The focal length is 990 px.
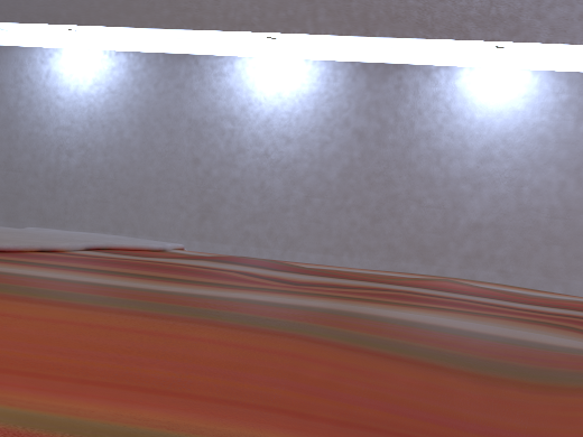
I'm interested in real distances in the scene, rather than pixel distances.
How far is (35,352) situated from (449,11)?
3.02 metres

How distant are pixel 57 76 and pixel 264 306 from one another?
3.55 meters

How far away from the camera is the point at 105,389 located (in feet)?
3.73

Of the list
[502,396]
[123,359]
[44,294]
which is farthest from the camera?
[44,294]

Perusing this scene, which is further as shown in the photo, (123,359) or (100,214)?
(100,214)

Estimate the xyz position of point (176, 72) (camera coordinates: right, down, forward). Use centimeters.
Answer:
(-52, -66, 447)

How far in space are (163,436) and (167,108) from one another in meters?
3.48

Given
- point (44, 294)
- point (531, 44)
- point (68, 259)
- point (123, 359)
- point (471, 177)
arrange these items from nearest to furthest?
point (123, 359)
point (44, 294)
point (68, 259)
point (531, 44)
point (471, 177)

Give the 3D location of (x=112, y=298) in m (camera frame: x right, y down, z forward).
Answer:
(-0.24, 0.11, 1.31)

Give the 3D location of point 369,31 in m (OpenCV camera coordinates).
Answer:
(0.31, -0.75, 3.99)

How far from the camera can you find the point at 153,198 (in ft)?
14.7

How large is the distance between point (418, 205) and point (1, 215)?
6.50 feet

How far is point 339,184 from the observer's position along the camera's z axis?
4.24 metres

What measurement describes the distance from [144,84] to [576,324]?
3221 mm

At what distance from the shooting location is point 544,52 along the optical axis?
13.0ft

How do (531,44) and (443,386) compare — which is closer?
(443,386)

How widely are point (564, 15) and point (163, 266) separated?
2394mm

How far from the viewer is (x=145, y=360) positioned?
1164mm

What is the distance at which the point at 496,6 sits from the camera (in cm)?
386

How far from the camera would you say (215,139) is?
440 cm

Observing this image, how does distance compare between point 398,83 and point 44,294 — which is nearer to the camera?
point 44,294

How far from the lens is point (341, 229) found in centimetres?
423

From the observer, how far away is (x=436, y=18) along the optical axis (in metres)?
3.92
